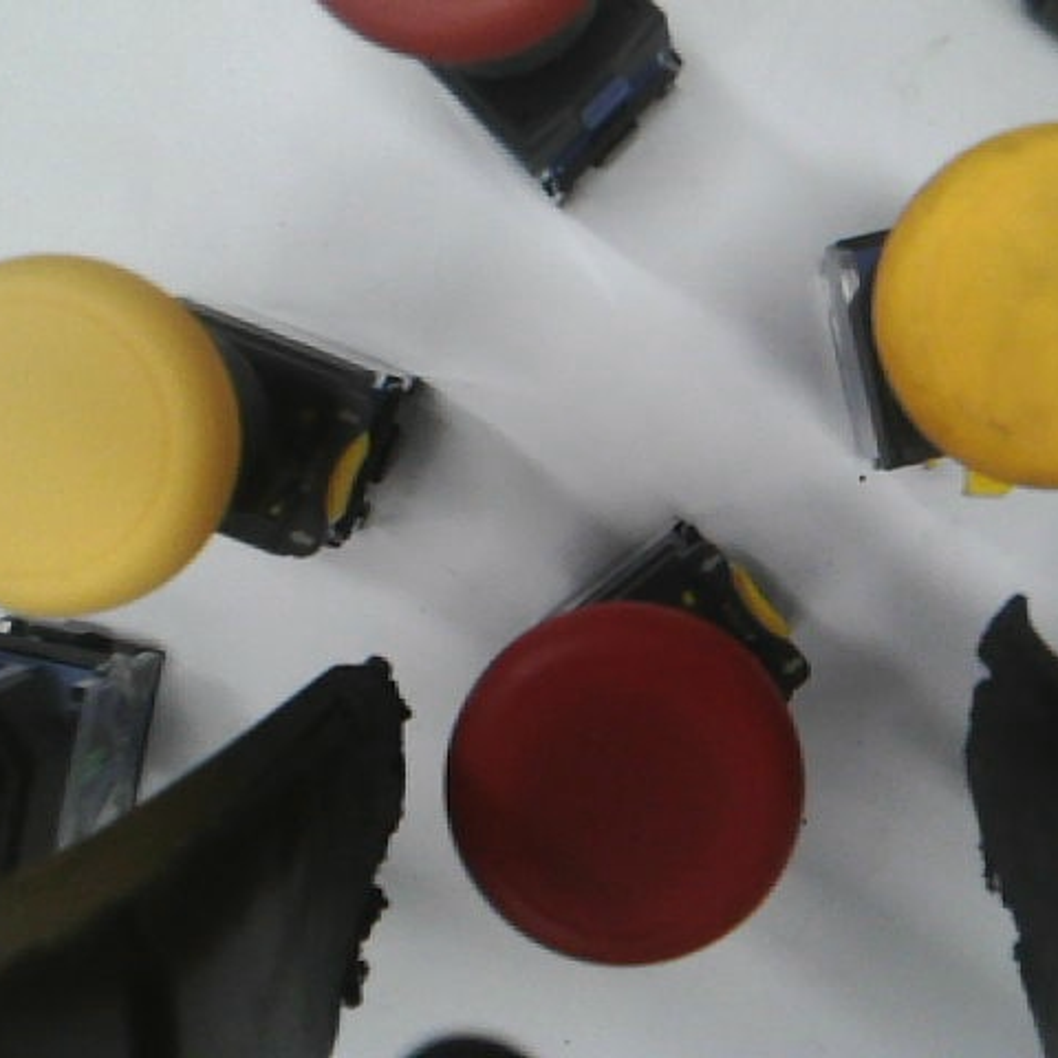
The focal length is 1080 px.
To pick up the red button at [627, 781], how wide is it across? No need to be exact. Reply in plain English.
From the image, the width of the red button at [627, 781] is estimated at 4 cm.
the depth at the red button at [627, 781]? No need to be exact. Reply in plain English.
By my estimate, the red button at [627, 781] is 11 cm from the camera.
